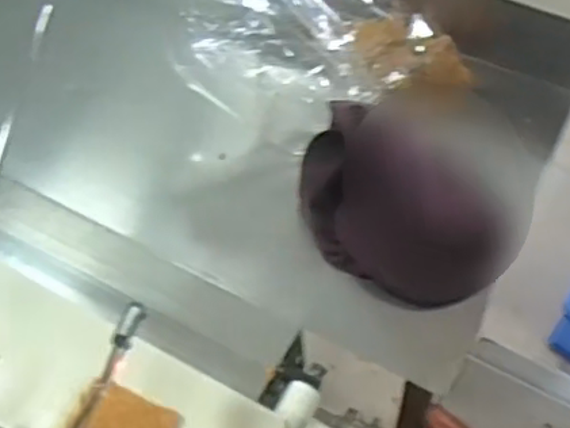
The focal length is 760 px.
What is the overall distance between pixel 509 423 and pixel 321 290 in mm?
196

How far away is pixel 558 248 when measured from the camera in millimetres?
1722

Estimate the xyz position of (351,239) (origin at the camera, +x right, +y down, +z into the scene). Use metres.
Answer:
(0.063, 0.023, 0.710)

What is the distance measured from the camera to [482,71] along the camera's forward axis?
2.770 feet

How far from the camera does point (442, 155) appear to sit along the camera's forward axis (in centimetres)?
68.8

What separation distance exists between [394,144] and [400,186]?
0.041 meters

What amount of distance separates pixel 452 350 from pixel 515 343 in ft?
2.872

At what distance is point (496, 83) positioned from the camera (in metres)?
0.834

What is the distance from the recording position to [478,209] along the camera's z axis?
2.191 feet

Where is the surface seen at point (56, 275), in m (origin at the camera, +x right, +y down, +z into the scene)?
(-0.214, 0.057, 0.717)

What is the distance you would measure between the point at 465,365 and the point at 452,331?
30 millimetres

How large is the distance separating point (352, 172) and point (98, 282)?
0.858 ft

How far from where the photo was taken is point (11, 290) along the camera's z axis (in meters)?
0.704

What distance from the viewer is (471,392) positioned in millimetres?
633

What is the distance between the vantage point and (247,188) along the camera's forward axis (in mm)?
818

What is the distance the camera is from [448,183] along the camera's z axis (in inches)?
26.80

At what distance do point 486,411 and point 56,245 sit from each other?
1.398 feet

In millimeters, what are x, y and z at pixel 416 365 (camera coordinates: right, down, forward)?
(112, 128, 649)
